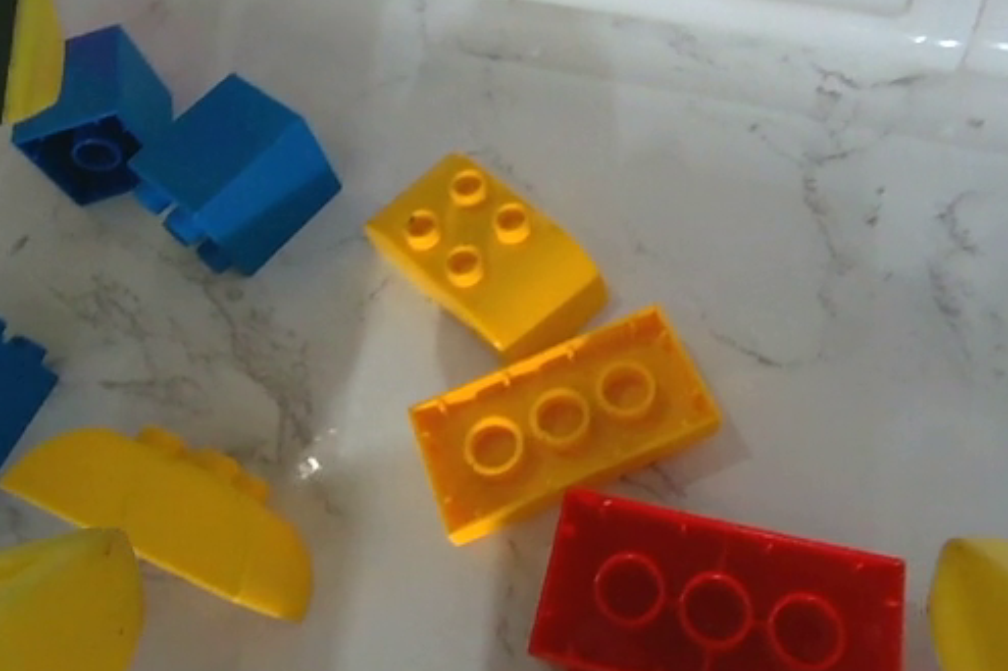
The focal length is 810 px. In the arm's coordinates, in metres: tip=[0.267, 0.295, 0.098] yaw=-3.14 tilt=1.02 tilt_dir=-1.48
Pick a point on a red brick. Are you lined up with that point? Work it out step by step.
Red brick: at (715, 608)
Spot straight below the gripper: (586, 657)
Gap right in the picture ≈ 0.024 m
Gap up in the picture ≈ 0.008 m
Picture right, in the arm's axes = (cos(yaw), sin(yaw)) = (cos(-3.14), sin(-3.14)) = (-1.000, -0.002)
Picture up, in the arm's axes = (-sin(yaw), cos(yaw)) = (0.002, -1.000)
Move = gap right * picture right + gap up * picture up = 0.024 * (-1.000, -0.002) + 0.008 * (0.002, -1.000) = (-0.024, -0.008) m
Goal = tip + move = (0.267, 0.295) + (-0.024, -0.008) = (0.243, 0.287) m
Distance to move = sqrt((-0.024)^2 + (-0.008)^2) = 0.025 m
Lined up (within 0.02 m)? 0.025 >= 0.02, so no
